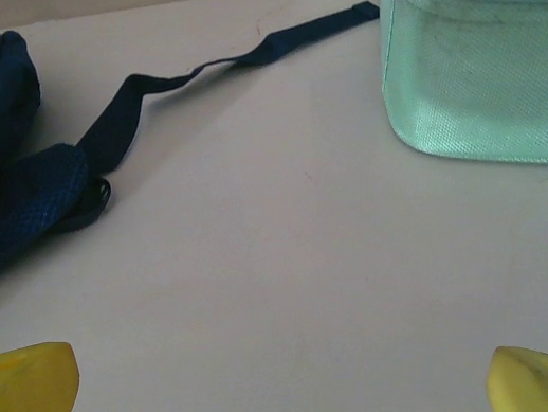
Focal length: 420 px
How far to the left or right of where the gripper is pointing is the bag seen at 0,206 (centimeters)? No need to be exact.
14 cm left
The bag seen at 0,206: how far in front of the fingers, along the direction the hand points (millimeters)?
approximately 115 mm
